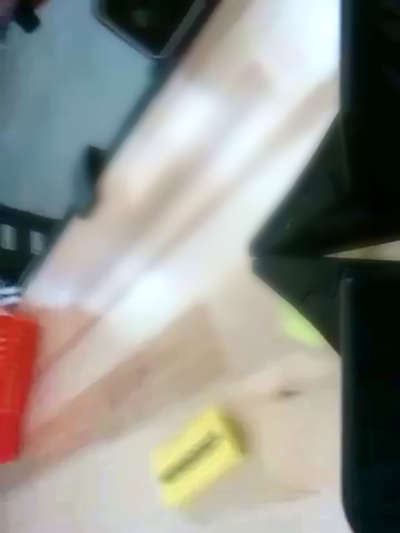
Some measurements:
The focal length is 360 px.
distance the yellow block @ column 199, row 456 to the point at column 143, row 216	14.3 centimetres
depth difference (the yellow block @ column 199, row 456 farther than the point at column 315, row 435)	2.3 centimetres
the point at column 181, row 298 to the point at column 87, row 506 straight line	15.4 centimetres
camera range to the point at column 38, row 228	59.7 centimetres
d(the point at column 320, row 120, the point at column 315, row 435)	11.9 centimetres
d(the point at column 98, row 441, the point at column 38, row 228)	45.8 centimetres
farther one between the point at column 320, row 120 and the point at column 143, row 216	the point at column 143, row 216
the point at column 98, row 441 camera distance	22.4 centimetres
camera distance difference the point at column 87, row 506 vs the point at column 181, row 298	3.2 centimetres
